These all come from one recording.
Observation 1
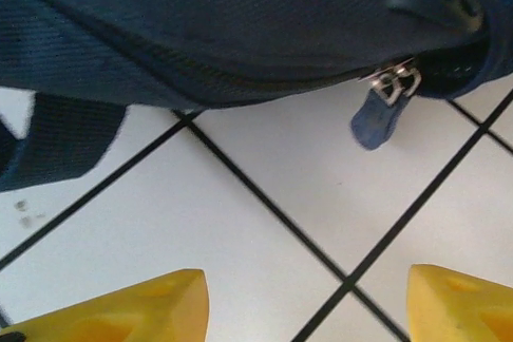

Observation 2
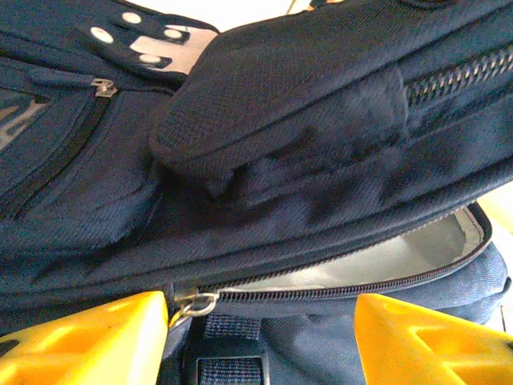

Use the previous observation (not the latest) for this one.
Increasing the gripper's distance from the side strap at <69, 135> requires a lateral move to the right.
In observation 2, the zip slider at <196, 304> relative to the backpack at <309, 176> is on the left.
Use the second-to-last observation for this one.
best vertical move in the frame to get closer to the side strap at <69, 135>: up
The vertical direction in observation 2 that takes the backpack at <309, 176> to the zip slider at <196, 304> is down.
